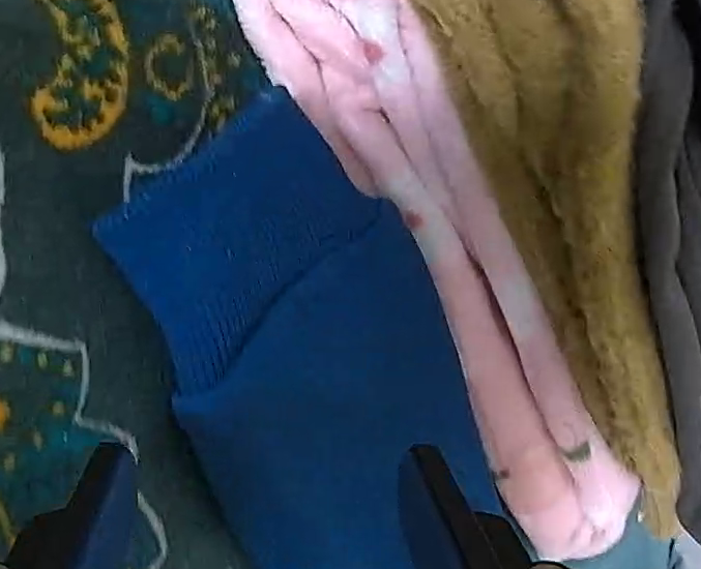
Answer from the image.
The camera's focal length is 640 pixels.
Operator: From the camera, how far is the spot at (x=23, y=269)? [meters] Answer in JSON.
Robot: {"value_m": 0.117}
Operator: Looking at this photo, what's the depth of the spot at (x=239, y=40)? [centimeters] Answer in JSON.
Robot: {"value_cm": 16.9}
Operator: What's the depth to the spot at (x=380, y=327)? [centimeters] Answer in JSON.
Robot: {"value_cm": 15.5}
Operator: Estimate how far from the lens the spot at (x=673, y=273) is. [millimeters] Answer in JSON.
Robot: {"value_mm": 155}
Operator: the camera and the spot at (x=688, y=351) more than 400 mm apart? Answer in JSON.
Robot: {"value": false}
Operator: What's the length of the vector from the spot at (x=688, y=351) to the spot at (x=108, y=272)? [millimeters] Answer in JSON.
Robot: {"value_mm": 158}
